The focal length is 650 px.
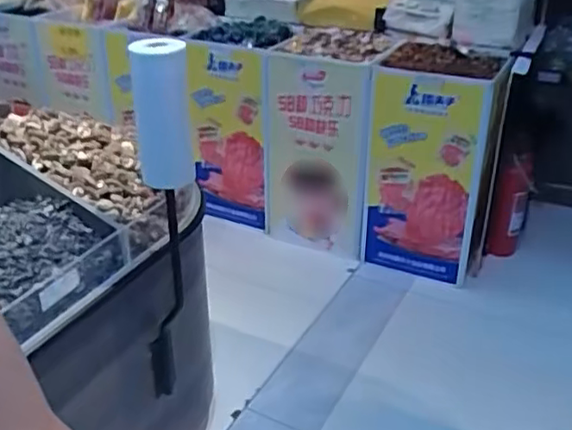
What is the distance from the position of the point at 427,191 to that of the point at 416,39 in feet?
2.240

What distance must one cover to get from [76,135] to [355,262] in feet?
4.828

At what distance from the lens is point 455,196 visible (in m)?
2.350

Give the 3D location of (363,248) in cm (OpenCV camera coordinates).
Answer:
(31.7, 13.6, 267.5)

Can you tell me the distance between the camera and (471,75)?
7.034 feet

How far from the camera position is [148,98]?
1.200m

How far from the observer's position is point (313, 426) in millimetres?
2001

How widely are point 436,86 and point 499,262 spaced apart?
999mm

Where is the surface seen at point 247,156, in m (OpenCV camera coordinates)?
(-0.172, -0.257, 2.877)

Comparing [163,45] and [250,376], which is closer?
[163,45]

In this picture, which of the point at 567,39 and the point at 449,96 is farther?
the point at 567,39

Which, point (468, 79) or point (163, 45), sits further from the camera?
point (468, 79)

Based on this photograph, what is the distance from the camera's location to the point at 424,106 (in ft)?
7.548

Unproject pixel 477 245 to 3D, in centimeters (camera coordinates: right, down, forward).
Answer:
(77.0, 12.3, 264.2)

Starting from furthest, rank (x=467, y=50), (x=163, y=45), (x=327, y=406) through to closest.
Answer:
1. (x=467, y=50)
2. (x=327, y=406)
3. (x=163, y=45)

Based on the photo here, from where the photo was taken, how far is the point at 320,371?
2.162 m

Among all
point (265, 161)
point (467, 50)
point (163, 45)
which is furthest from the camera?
point (265, 161)

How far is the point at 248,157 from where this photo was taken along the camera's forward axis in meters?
2.877

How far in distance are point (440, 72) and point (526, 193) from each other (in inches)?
25.10

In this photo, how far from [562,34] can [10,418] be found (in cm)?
275.8

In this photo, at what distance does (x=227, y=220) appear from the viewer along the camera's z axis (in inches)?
116.90

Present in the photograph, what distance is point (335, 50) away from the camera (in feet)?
8.518

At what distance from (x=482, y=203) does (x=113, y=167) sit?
1494 millimetres
